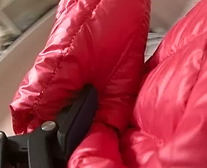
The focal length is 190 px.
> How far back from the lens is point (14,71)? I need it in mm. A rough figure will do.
1604
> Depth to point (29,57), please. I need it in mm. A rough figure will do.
1675
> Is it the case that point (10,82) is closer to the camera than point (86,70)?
No
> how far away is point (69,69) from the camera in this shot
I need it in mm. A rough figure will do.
96
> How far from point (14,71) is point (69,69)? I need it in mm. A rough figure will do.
1705
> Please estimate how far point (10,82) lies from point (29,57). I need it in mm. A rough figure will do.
294
